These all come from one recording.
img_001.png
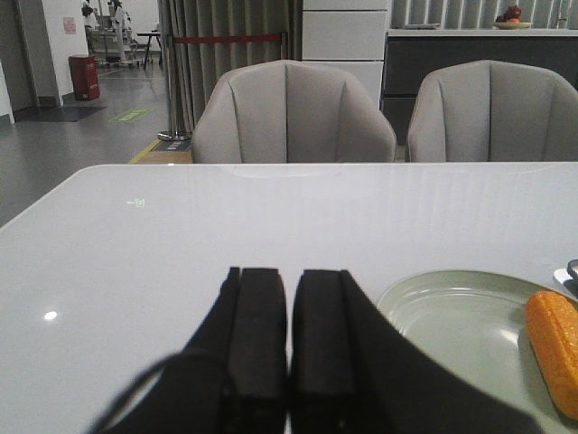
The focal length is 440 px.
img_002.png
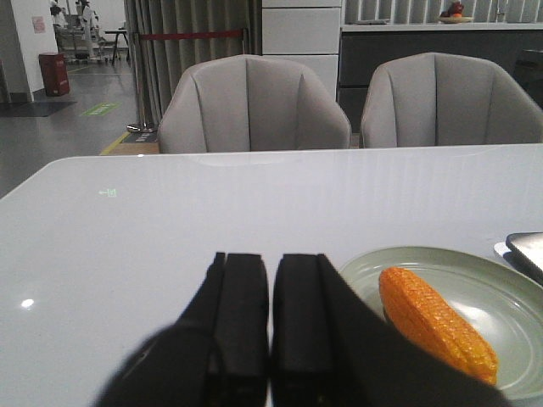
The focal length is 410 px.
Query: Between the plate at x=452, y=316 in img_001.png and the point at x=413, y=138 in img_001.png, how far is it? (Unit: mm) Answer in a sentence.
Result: Between the point at x=413, y=138 in img_001.png and the plate at x=452, y=316 in img_001.png, the distance is 708 millimetres.
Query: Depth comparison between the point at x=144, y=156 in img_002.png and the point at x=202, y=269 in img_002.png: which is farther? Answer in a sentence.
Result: When the point at x=144, y=156 in img_002.png and the point at x=202, y=269 in img_002.png are compared by camera distance, the farther is the point at x=144, y=156 in img_002.png.
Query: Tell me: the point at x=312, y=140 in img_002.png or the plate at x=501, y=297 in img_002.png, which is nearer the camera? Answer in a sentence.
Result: From the camera's viewpoint, the closer of the point at x=312, y=140 in img_002.png and the plate at x=501, y=297 in img_002.png is the plate at x=501, y=297 in img_002.png.
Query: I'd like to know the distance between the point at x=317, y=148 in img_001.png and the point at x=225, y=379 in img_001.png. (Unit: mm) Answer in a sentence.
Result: Between the point at x=317, y=148 in img_001.png and the point at x=225, y=379 in img_001.png, the distance is 1059 millimetres.
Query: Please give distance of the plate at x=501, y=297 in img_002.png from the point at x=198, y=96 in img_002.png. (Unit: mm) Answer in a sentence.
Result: In the real scene, the plate at x=501, y=297 in img_002.png and the point at x=198, y=96 in img_002.png are separated by 847 millimetres, point to point.
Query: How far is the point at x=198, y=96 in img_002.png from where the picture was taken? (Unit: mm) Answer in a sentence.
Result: In camera coordinates, the point at x=198, y=96 in img_002.png has a depth of 1063 millimetres.
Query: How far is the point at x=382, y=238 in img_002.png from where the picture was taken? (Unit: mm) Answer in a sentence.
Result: Judging by eye, the point at x=382, y=238 in img_002.png is 528 millimetres from the camera.
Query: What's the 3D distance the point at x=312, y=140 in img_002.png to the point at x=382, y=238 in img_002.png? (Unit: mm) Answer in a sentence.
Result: The straight-line distance between the point at x=312, y=140 in img_002.png and the point at x=382, y=238 in img_002.png is 586 millimetres.
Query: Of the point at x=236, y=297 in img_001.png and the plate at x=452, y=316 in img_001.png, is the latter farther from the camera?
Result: yes
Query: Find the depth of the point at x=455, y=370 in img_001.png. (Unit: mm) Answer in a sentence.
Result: The distance from the camera to the point at x=455, y=370 in img_001.png comes out to 347 millimetres.
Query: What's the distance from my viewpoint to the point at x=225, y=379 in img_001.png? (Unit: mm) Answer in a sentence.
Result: The z-distance from the camera to the point at x=225, y=379 in img_001.png is 73 millimetres.
